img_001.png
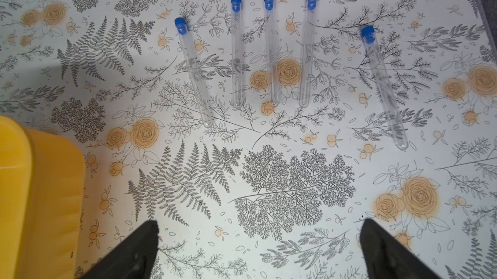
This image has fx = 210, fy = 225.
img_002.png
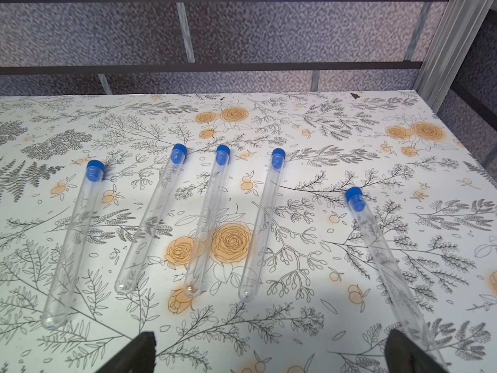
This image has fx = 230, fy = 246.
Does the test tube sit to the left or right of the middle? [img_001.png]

Right

